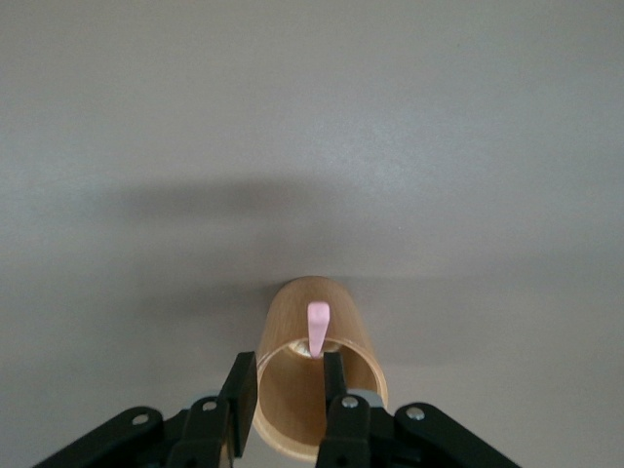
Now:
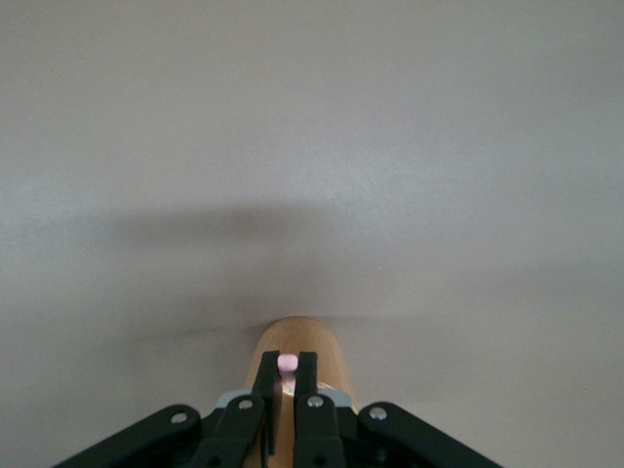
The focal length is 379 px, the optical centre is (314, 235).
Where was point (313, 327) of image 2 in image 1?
[329, 286]
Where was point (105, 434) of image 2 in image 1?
[120, 389]
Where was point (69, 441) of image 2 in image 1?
[85, 394]
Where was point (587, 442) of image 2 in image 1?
[602, 406]
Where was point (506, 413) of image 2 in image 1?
[522, 377]
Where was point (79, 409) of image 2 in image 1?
[94, 365]
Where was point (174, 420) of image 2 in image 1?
on the gripper
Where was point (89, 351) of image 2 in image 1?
[101, 308]
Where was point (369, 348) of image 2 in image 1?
[385, 310]
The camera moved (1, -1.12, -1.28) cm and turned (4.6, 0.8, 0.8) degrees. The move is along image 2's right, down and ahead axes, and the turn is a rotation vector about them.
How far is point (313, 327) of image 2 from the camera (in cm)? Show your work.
Same point in image 1: (329, 286)
Lens distortion: small
Corrected for the turn = (329, 286) rotated by (-4.6, -0.8, -0.8) degrees = (325, 317)
Parallax in x = 325 − 313 = 12 px
Pixels from centre = 325 − 314 = 11 px
Depth = (focal length × move right − pixels from centre × move ahead) ÷ parallax = (379 × 1 − 11 × (-1.28)) ÷ 12 = (379 − (-14.08)) ÷ 12 = 393.08 ÷ 12 = 32.8 cm
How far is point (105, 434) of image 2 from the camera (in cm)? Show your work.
Same point in image 1: (120, 389)
Lens distortion: small
Corrected for the turn = (120, 389) rotated by (-4.6, -0.8, -0.8) degrees = (108, 430)
Parallax in y = 430 − 434 = -4 px, too small to triangulate
Depth ≈ 35.4 cm
